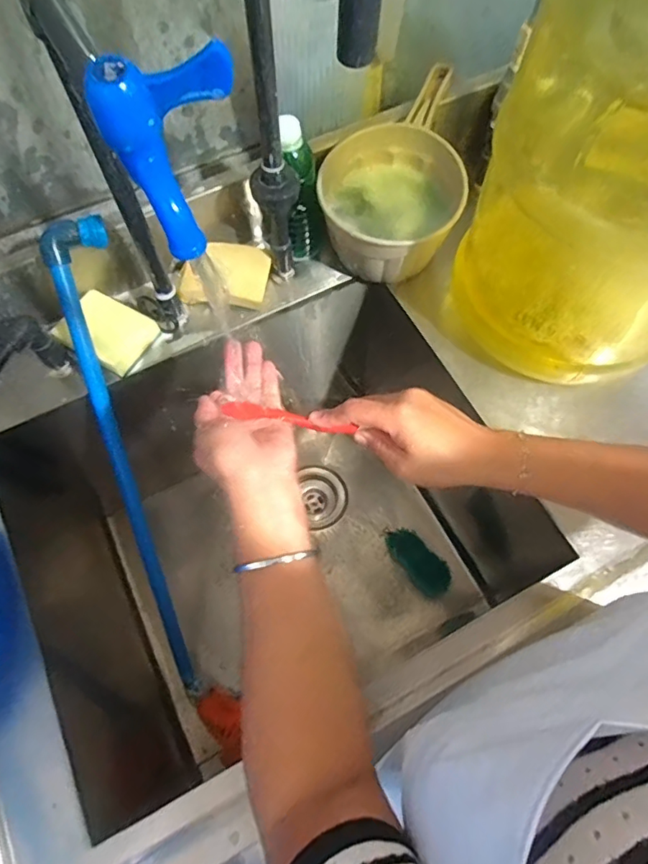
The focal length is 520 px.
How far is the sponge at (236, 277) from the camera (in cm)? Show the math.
Opposite edges: (179, 276), (269, 276)
Actual size ≈ 11.2 cm
Size in pixels = 269 − 179 = 90 px
Depth = focal length × actual size ÷ size in pixels = 520 × 11.2 ÷ 90 = 64.7 cm
